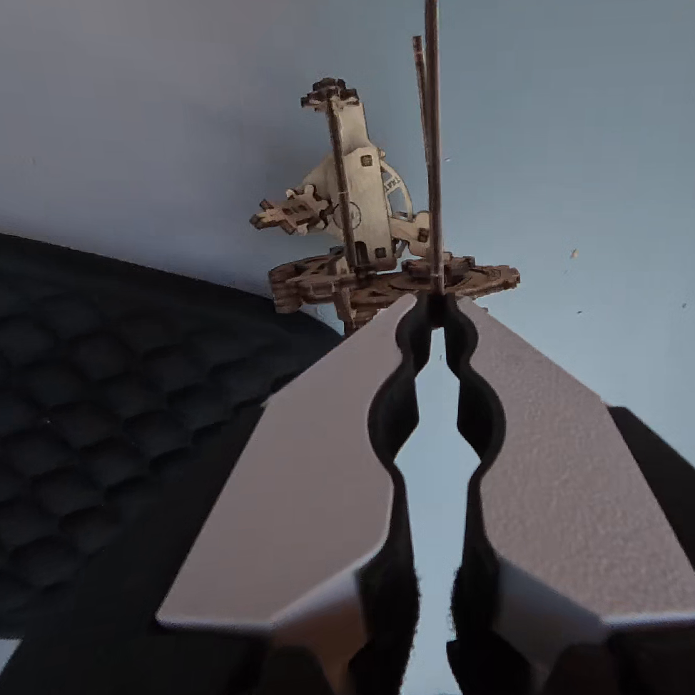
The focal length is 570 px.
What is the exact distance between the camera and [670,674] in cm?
5.4

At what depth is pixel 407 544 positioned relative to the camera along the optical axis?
0.276 ft

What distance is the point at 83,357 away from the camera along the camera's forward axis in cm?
20.2

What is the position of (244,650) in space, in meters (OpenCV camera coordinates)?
(-0.010, 0.033, 0.065)

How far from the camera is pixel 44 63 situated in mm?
211

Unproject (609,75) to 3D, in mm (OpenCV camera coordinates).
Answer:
(123, -126, 248)

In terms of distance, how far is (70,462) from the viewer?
204 mm

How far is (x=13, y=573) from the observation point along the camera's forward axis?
203 mm

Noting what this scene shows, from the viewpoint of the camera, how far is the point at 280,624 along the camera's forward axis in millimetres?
66

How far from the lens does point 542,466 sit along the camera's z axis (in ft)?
0.262

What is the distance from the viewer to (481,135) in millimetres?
240
